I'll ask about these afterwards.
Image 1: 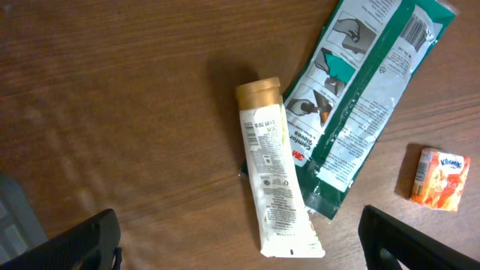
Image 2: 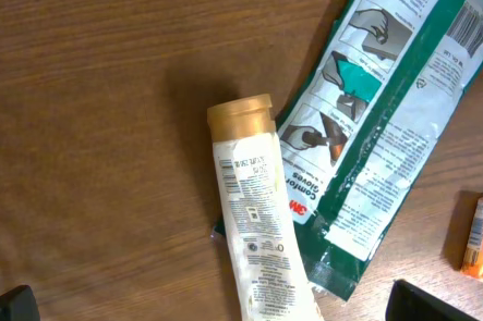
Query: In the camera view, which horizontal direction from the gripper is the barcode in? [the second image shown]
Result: Right
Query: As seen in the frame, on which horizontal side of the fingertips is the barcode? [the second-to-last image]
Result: Right
